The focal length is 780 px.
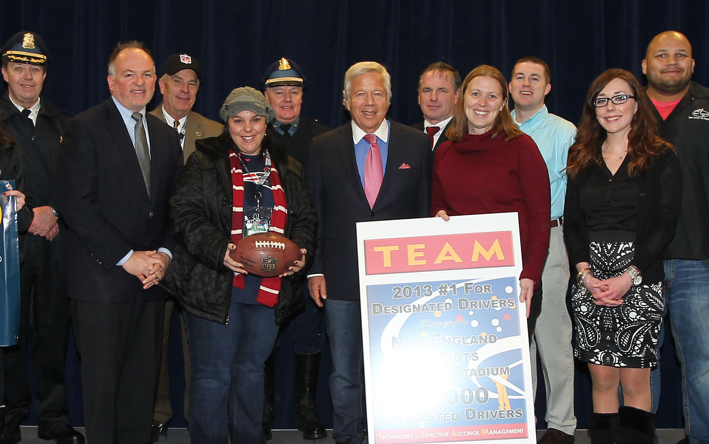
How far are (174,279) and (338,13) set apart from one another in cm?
198

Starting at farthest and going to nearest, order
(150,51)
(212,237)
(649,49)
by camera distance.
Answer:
1. (150,51)
2. (649,49)
3. (212,237)

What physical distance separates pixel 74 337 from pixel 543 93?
2787 mm

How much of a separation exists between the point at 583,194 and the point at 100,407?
2.16 metres

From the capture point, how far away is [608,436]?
11.0 ft

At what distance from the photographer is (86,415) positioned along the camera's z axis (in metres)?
3.19

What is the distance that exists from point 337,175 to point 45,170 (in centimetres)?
148

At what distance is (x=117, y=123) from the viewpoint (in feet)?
10.4

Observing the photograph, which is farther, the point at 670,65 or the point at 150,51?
the point at 150,51

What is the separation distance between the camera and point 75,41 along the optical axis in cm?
430

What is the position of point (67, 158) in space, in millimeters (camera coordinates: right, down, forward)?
(-1181, -263, 3125)

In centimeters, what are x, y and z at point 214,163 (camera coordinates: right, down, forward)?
(-58, -24, 321)

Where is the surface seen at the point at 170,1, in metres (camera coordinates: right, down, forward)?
(-1.03, -1.24, 4.34)

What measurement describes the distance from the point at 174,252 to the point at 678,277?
2.17 metres

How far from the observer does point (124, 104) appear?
3.19 metres

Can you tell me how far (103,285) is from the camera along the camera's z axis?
313 cm

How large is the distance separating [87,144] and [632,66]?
3.04 m

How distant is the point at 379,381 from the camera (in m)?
3.15

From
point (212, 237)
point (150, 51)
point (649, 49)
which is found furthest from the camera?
point (150, 51)

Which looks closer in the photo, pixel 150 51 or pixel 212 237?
pixel 212 237

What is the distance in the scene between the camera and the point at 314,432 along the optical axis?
399 centimetres

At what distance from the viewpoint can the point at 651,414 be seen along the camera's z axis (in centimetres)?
334

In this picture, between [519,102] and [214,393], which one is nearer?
[214,393]
